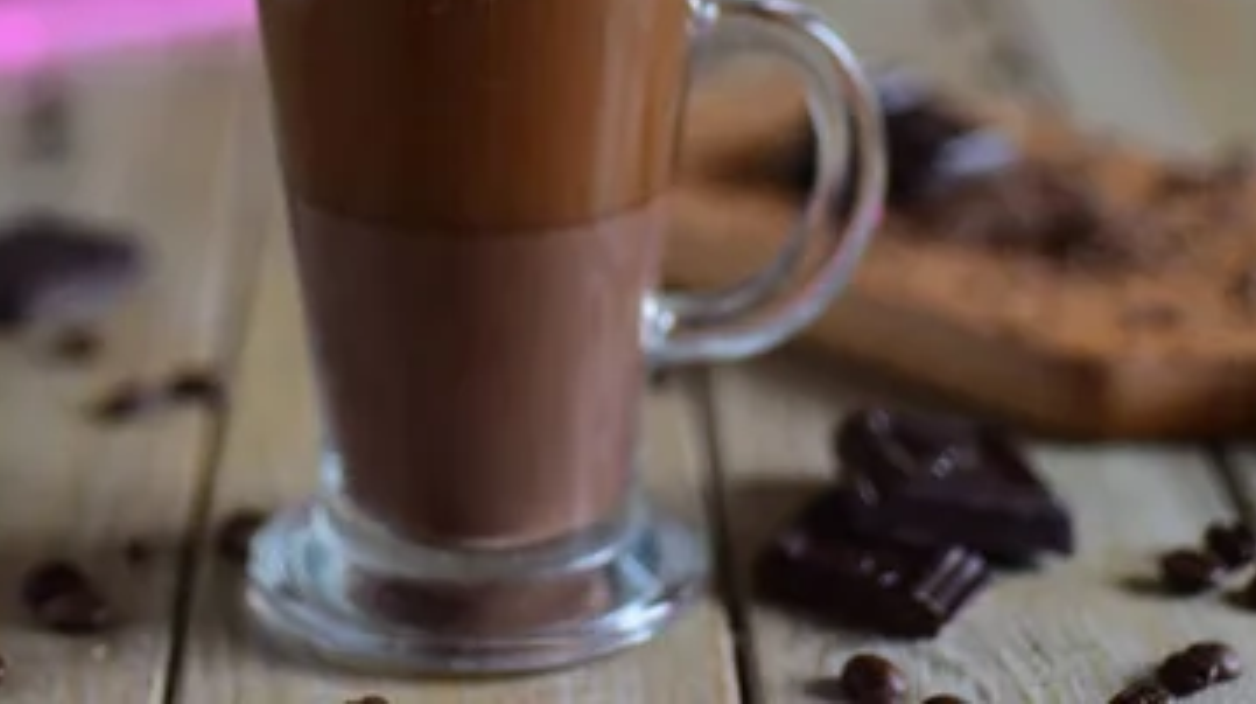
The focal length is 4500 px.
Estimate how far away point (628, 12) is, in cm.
63.4
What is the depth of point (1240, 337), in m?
0.717
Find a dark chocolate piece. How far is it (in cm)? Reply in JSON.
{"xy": [26, 274], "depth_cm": 77.1}
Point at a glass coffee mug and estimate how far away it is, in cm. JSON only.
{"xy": [502, 103], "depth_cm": 63.0}
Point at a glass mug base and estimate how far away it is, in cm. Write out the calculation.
Position in the image: (467, 593)
Edges: (250, 597), (701, 593)
Span in the image = √((701 − 250)² + (597 − 593)²) = 451 px
Real span ≈ 6.6 cm
Distance = focal length × real span / span in the image = 4500 × 6.6 / 451 = 65.9 cm
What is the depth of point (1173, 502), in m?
0.690
